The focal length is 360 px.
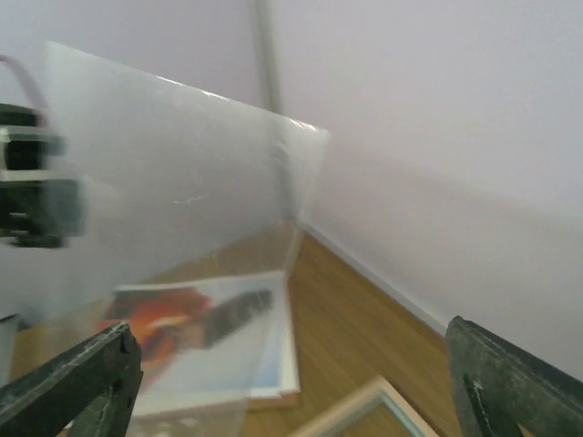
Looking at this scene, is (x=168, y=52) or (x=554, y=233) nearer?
(x=554, y=233)

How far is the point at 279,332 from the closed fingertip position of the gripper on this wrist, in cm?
60.8

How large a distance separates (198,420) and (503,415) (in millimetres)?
576

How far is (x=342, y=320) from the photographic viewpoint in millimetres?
686

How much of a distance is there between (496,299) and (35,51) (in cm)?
89.2

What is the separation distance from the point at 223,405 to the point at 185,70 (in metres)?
0.68

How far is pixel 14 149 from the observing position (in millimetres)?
354

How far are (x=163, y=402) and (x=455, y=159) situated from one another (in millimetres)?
588

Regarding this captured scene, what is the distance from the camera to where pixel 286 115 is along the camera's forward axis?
2.879ft

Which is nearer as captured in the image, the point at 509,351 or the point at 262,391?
the point at 509,351

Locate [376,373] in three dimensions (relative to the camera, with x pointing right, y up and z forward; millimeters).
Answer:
(137, -251, 579)

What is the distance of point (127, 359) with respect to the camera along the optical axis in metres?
0.09

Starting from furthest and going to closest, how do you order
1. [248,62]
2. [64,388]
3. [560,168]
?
[248,62] > [560,168] > [64,388]

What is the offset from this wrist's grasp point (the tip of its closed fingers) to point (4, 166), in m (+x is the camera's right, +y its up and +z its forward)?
(-0.295, 0.088, 0.263)

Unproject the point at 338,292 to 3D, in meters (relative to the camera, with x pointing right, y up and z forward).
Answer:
(0.096, -0.153, 0.751)

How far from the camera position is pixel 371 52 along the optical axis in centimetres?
56.0

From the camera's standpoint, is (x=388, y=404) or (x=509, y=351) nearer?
(x=509, y=351)

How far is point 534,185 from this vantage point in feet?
1.36

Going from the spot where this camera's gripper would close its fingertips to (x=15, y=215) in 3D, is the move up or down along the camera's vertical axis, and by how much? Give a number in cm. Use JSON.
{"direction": "up", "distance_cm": 3.8}

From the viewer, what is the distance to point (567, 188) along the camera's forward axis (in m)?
0.38

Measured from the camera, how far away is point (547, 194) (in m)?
0.41

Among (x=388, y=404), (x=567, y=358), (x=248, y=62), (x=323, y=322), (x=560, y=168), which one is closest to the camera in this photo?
(x=560, y=168)

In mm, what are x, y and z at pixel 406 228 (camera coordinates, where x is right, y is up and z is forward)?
(204, -15, 640)

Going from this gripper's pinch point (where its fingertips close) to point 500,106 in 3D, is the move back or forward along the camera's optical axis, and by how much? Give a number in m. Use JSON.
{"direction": "forward", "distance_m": 0.318}

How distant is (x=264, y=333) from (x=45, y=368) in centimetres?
63.6

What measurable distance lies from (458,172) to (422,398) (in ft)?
1.12

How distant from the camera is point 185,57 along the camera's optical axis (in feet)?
2.56
